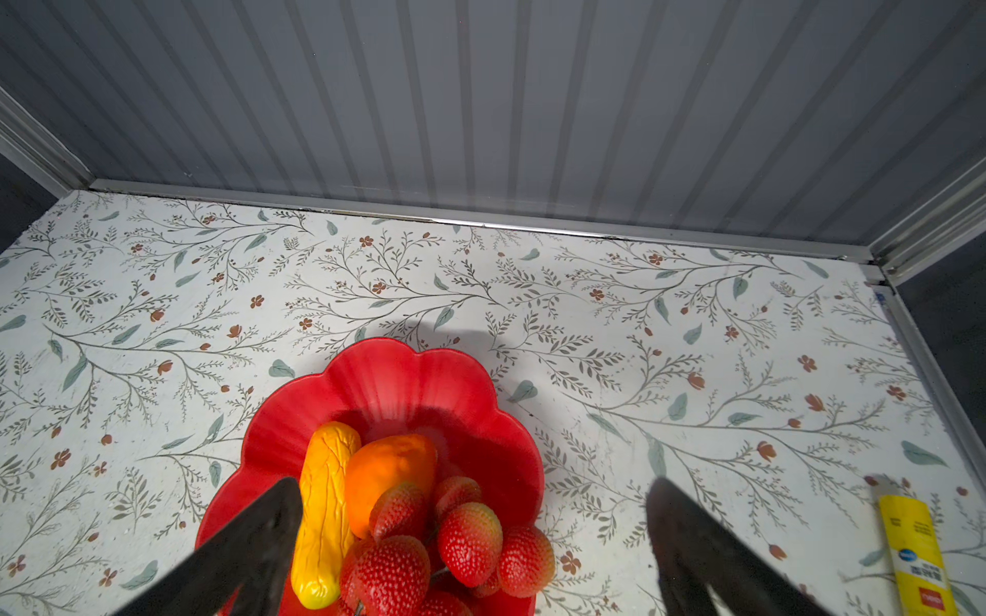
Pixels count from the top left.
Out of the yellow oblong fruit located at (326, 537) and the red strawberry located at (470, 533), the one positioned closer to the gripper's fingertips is the red strawberry.
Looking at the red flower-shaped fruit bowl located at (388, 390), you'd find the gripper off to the right in this shot.
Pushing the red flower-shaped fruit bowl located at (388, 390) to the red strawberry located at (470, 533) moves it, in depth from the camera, closer
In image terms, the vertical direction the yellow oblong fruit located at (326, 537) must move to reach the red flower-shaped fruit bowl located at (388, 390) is up.
